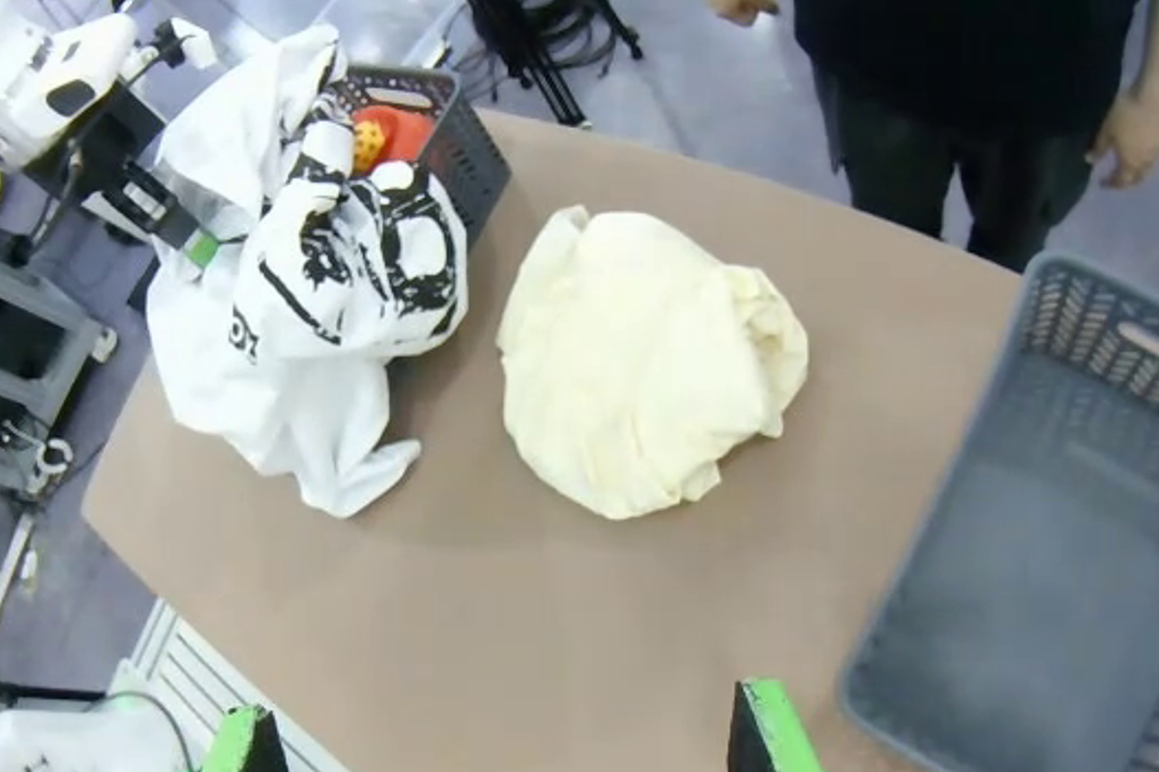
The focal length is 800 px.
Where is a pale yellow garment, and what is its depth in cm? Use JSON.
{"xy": [654, 355], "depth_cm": 54.1}
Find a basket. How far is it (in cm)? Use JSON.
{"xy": [1050, 654], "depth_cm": 44.9}
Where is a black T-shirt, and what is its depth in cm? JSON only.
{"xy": [981, 47], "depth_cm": 51.1}
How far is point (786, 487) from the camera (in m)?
0.548
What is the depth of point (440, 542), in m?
0.649
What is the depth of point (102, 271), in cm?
239.5
